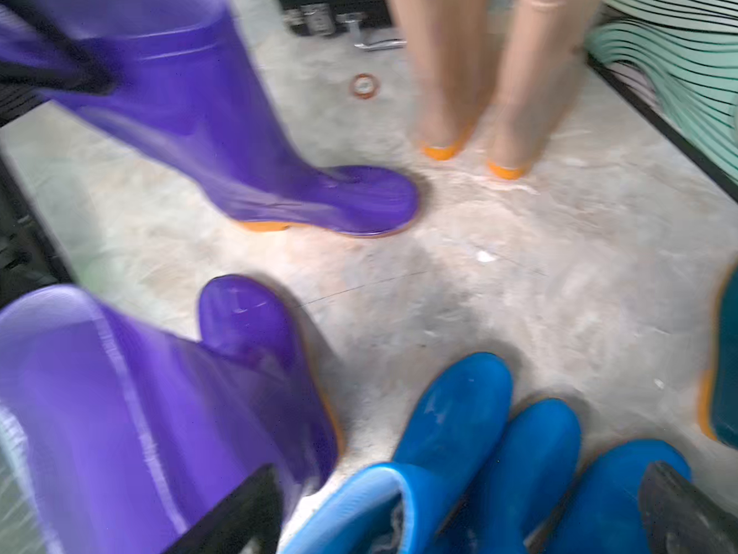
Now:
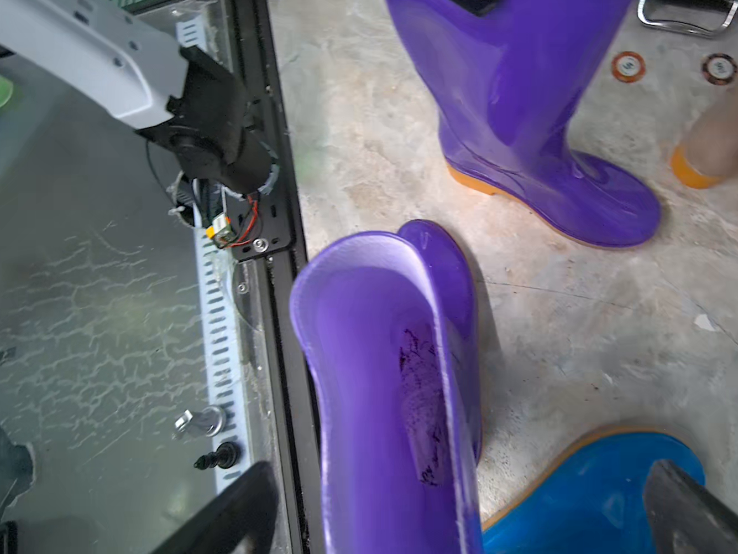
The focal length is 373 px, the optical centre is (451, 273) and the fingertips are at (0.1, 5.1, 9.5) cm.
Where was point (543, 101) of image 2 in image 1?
[252, 140]
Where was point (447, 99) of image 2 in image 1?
[186, 167]
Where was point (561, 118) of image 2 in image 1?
[280, 147]
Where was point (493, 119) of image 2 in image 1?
[228, 169]
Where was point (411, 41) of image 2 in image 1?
[118, 133]
